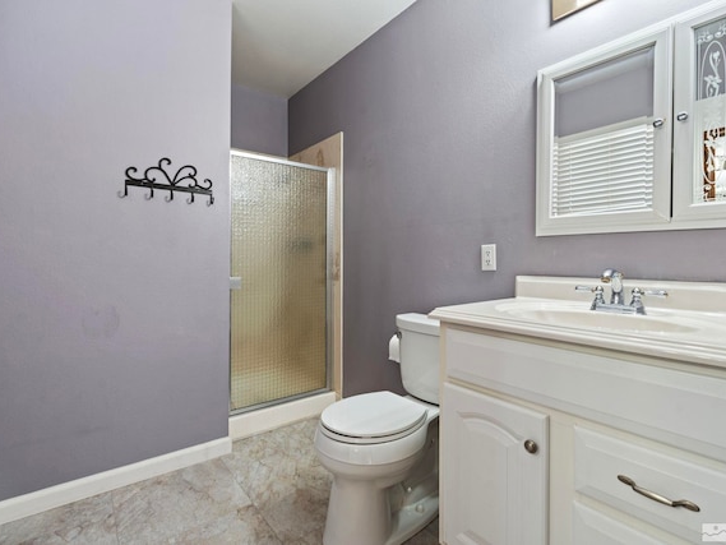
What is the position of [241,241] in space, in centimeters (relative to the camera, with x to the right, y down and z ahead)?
(-68, -17, 213)

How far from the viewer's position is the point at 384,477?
3.96ft

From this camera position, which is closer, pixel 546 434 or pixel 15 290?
pixel 546 434

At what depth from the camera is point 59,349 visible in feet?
4.99

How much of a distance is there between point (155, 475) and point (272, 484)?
55 centimetres

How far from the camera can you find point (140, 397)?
170 cm

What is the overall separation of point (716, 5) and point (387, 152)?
4.48 ft

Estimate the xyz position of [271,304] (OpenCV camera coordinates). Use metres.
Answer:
(-0.55, 0.19, 2.27)

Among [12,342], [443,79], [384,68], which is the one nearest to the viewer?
[12,342]

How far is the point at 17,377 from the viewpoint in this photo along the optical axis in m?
1.45

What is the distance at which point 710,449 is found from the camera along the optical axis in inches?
24.7

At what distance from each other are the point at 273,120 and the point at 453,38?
1.72 m

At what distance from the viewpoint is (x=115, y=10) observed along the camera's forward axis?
1619 millimetres

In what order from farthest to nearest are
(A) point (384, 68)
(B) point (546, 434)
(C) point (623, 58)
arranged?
(A) point (384, 68), (C) point (623, 58), (B) point (546, 434)

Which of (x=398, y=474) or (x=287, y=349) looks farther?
(x=287, y=349)

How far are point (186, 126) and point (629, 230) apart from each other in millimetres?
1876

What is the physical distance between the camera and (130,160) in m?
1.65

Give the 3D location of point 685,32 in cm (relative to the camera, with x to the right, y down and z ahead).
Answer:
(93, -69, 106)

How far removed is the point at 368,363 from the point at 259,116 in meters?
2.06

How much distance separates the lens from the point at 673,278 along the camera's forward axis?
3.58 ft

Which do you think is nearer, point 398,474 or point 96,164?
point 398,474

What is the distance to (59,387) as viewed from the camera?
152cm

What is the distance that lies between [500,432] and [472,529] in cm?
31
